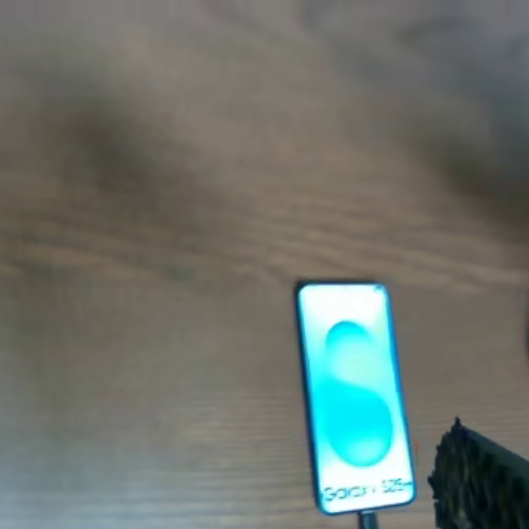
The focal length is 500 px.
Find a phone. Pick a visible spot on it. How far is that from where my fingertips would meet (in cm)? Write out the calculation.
Where the fingertips would meet: at (193, 453), depth ~ 9.5 cm
Phone: at (353, 390), depth ~ 35.3 cm
Ahead = object depth - fingertip depth = 35.3 - 9.5 = 25.8 cm
Right of the fingertips ~ 11.1 cm
Down from the fingertips ~ 4.7 cm
Total distance = sqrt(ahead**2 + right**2 + down**2) = sqrt(25.8**2 + 11.1**2 + 4.7**2) = 28.5 cm
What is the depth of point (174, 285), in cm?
34.2
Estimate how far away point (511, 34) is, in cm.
52.2
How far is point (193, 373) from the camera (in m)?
0.33
